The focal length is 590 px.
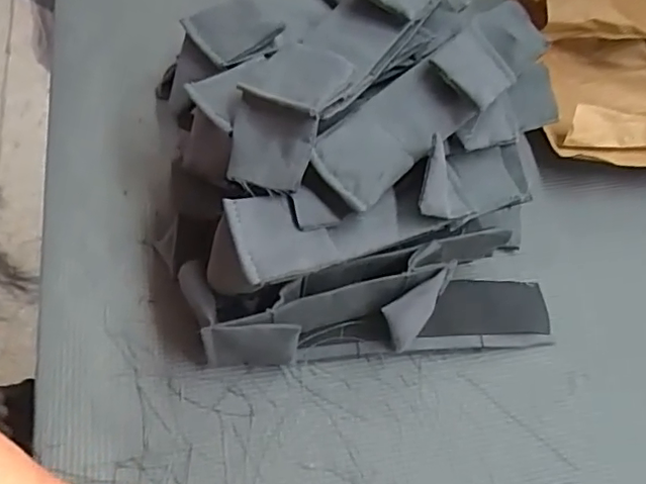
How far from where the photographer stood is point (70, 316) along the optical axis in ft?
1.251

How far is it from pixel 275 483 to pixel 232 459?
2.7cm

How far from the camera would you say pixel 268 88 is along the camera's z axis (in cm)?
29.8

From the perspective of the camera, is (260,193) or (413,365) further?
(413,365)

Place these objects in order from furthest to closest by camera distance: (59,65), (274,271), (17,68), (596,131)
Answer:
(17,68) > (59,65) > (596,131) > (274,271)

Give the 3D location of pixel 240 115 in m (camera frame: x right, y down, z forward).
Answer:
(-0.043, -0.066, 0.310)

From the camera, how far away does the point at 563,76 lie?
517mm

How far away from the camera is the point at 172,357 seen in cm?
36.4

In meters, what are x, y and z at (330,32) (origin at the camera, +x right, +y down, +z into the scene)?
(0.004, -0.122, 0.341)

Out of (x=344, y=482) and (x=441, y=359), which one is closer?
(x=344, y=482)

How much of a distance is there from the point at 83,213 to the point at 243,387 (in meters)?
0.175

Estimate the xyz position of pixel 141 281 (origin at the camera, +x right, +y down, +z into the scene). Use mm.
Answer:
(-119, 26, 392)

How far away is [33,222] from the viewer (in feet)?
4.581

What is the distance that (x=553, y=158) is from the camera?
17.86 inches

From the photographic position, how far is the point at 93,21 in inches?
20.98

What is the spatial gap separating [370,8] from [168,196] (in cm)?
18.9

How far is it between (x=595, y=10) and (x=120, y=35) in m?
0.408

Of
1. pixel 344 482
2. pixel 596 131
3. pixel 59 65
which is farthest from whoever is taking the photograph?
pixel 59 65

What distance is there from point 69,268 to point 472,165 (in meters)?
0.276

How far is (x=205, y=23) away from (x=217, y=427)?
0.238 metres

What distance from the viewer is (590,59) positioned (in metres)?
0.547

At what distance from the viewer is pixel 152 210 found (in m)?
0.417

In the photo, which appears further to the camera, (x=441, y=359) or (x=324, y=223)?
(x=441, y=359)
